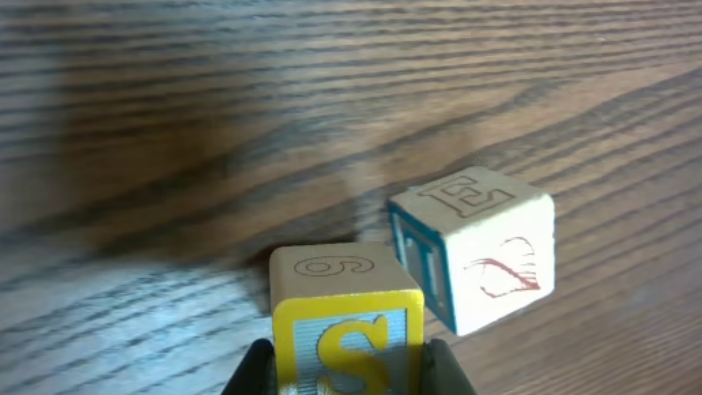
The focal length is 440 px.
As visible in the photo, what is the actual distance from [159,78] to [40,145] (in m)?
0.028

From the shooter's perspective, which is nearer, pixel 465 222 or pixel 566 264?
pixel 465 222

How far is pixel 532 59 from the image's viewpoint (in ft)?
0.423

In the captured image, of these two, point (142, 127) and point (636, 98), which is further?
point (636, 98)

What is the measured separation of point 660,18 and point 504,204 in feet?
0.307

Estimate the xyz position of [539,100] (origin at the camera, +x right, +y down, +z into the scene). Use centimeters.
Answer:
(5.7, -2.9, 13.5)

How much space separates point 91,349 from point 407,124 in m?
0.099

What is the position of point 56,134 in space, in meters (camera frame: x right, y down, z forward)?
(-0.061, -0.013, 0.090)

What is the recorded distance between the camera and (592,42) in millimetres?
136

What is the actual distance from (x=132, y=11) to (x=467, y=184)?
0.291 feet

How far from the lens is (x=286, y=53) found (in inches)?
4.03

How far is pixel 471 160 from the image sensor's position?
13.2 cm

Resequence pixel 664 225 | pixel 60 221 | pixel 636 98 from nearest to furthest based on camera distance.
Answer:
1. pixel 60 221
2. pixel 636 98
3. pixel 664 225

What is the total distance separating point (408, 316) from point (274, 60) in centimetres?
6.4

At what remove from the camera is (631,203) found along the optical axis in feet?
0.546

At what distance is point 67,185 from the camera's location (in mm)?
93

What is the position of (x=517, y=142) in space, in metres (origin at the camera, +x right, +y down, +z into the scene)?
(0.051, -0.017, 0.136)

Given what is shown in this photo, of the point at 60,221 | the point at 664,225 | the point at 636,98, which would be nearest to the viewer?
the point at 60,221

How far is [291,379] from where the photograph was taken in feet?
0.283

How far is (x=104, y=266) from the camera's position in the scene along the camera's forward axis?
10.1 centimetres

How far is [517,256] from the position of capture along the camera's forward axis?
0.105 metres

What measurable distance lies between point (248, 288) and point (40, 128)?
60mm

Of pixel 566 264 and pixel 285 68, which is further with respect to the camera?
pixel 566 264
